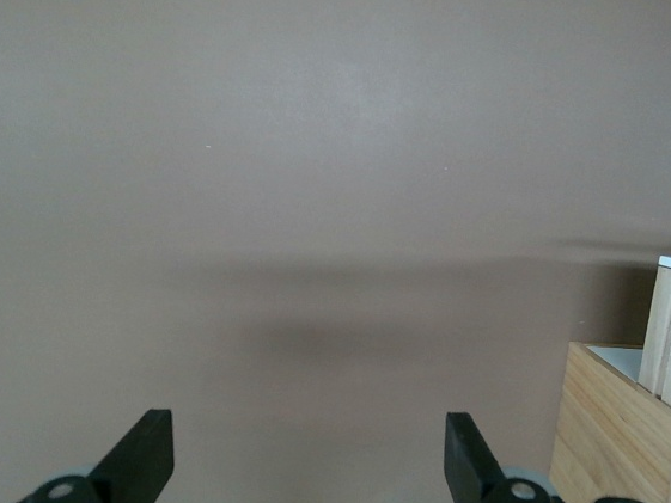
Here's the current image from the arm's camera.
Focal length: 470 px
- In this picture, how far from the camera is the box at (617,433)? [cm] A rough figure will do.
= 47
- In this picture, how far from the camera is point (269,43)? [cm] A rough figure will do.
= 51
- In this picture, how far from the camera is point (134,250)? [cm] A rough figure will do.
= 56
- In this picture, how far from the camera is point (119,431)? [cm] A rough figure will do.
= 60
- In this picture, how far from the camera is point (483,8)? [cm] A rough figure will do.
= 50
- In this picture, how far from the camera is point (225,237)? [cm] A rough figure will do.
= 55
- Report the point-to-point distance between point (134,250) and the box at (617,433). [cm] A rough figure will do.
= 57
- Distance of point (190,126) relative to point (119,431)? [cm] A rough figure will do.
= 40
